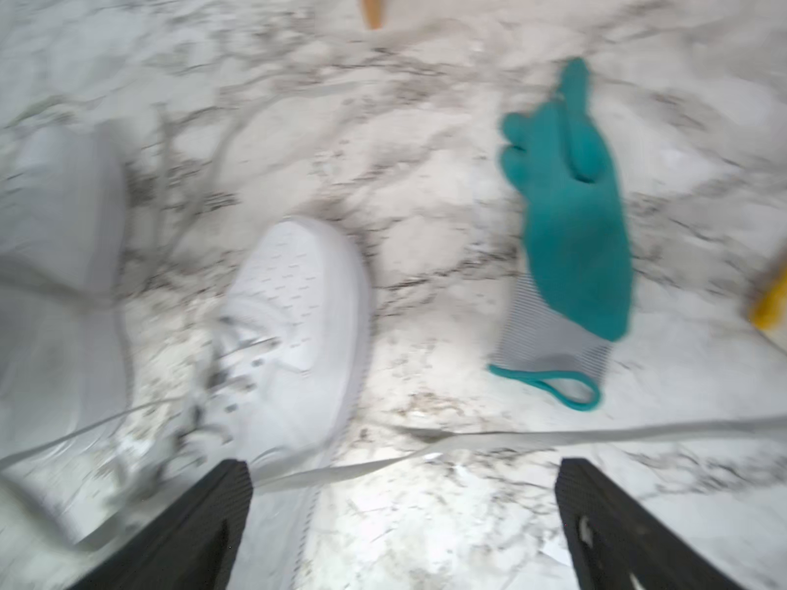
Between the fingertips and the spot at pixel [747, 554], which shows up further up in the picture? The fingertips
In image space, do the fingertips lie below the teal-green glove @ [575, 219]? Yes
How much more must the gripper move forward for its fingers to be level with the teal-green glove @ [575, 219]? About 13.2 centimetres
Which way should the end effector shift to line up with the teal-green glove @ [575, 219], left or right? Right
